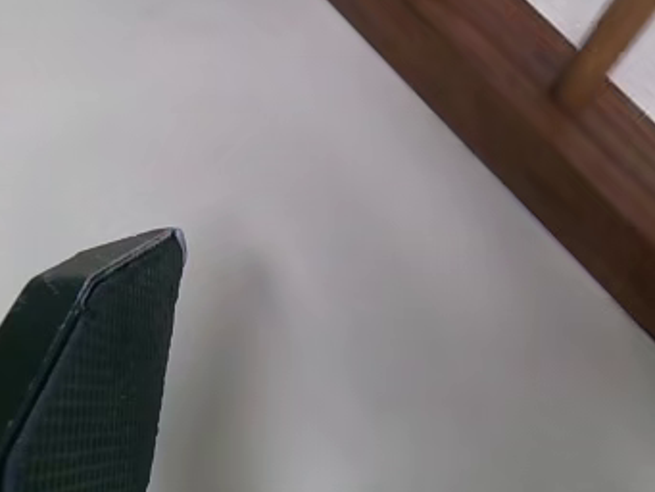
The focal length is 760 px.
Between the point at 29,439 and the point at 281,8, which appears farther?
the point at 281,8

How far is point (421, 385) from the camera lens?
0.13 m

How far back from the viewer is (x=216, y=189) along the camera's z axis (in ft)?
0.47

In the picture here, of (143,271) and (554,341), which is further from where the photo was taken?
(554,341)

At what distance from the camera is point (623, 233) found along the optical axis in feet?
0.46

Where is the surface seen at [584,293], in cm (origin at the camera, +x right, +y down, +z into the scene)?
(5.1, 0.9, 14.9)

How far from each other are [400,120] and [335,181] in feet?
0.07

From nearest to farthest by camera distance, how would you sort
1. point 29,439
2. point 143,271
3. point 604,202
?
point 29,439 → point 143,271 → point 604,202

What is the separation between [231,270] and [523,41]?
7.5cm

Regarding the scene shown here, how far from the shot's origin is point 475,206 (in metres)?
0.15

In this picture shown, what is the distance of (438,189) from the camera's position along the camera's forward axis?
0.504 ft

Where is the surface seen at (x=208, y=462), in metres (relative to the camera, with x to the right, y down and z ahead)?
(-0.018, 0.033, 0.119)

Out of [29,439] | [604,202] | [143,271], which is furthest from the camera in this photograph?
[604,202]

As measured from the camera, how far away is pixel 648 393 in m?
0.14

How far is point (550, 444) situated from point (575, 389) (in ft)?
0.04

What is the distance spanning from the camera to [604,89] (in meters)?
0.15

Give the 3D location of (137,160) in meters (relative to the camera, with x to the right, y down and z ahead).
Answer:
(-0.035, -0.016, 0.142)

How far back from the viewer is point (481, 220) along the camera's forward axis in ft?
0.50

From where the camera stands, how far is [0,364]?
6.7 centimetres

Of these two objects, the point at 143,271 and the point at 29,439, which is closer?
the point at 29,439

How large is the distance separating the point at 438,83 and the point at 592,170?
0.04m

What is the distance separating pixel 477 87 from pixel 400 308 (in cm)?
4.7

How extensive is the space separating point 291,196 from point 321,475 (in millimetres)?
52
